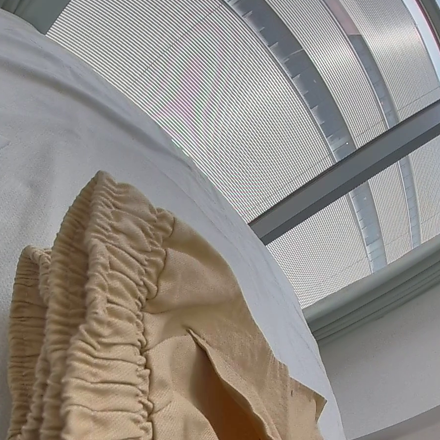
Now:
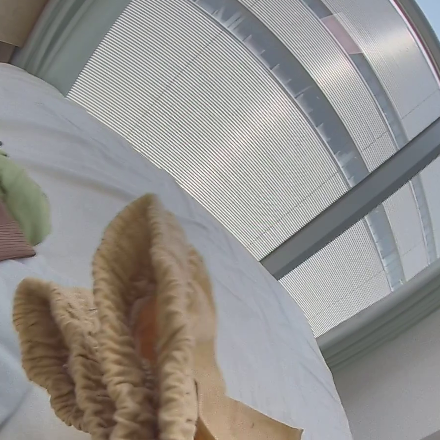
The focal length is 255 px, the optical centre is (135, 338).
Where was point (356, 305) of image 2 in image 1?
[342, 280]
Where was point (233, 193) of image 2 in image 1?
[220, 147]
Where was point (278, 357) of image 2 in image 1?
[269, 310]
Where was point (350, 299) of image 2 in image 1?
[336, 273]
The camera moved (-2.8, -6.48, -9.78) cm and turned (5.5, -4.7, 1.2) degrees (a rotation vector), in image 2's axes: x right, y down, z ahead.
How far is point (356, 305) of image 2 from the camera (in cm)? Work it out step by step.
Same point in image 1: (342, 280)
Lens distortion: too large to triangulate
Estimated depth ≈ 139.2 cm
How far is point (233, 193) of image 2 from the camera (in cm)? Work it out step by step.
Same point in image 1: (220, 147)
Lens distortion: too large to triangulate
Estimated depth ≈ 108.0 cm
